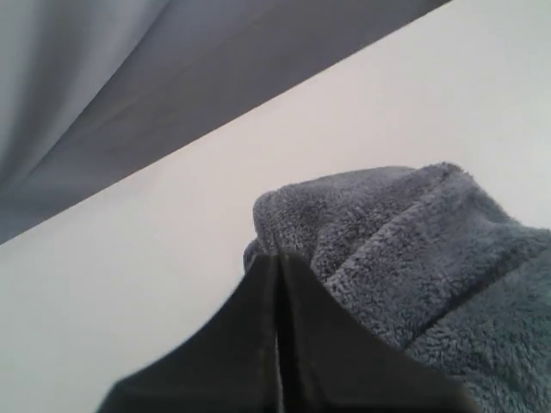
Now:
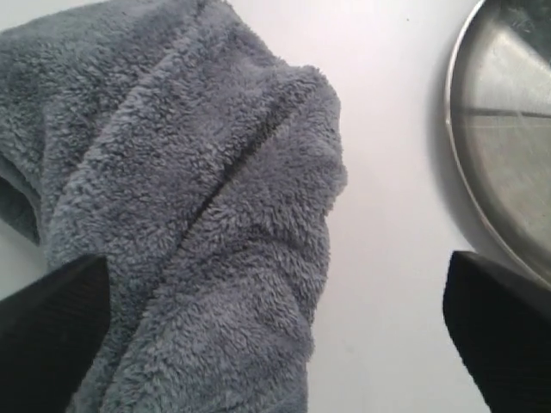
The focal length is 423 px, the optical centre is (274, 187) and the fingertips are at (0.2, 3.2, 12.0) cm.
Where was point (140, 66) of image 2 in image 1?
[393, 210]
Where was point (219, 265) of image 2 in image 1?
[435, 380]
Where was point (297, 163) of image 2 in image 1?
[525, 307]
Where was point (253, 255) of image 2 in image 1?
[470, 382]
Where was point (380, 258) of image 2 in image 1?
out of view
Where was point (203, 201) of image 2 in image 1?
[428, 320]
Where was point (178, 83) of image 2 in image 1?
[420, 225]
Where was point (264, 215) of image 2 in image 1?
[486, 346]
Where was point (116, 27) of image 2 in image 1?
[379, 184]
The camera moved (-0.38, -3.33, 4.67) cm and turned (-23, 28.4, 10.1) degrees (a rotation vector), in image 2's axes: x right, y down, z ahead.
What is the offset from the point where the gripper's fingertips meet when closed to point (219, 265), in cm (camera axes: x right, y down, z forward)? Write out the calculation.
Match in image 1: (435, 380)
Lens distortion: small
With the camera's turn undone = (435, 380) rotated by (23, -28.4, -10.1) degrees = (225, 181)
Shift in y = 181 - 265 = -84 px
Pixels from centre = 181 - 187 = -6 px
Depth = (focal length * move down - pixels from centre * move ahead) / shift = (423 * (-3.33) - (-6) * 4.67) / (-84) = (-1408.59 - (-28.02)) / (-84) = -1380.57 / (-84) = 16.4 cm
Right of the camera = (x - centre x) * depth / focal length = (219 - 274) * 16.4 / 423 = -2.1 cm
Down from the camera = (y - centre y) * depth / focal length = (265 - 187) * 16.4 / 423 = 3.0 cm
Offset = (right, down, depth) - fingertips = (-2.1, 3.0, 16.4) - (0.2, 3.2, 12.0) = (-2.3, -0.2, 4.4) cm
If I closed now, would that point be between the fingertips? no
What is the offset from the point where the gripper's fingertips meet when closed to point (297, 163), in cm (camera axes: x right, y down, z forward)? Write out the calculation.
Match in image 1: (525, 307)
Lens distortion: small
With the camera's turn undone = (525, 307) rotated by (23, -28.4, -10.1) degrees = (288, 105)
Shift in y = 105 - 163 = -58 px
Pixels from centre = 105 - 187 = -82 px
Depth = (focal length * move down - pixels from centre * move ahead) / shift = (423 * (-3.33) - (-82) * 4.67) / (-58) = (-1408.59 - (-382.94)) / (-58) = -1025.65 / (-58) = 17.7 cm
Right of the camera = (x - centre x) * depth / focal length = (297 - 274) * 17.7 / 423 = 1.0 cm
Down from the camera = (y - centre y) * depth / focal length = (163 - 187) * 17.7 / 423 = -1.0 cm
Offset = (right, down, depth) - fingertips = (1.0, -1.0, 17.7) - (0.2, 3.2, 12.0) = (0.8, -4.2, 5.7) cm
If I closed now, would that point be between the fingertips? no
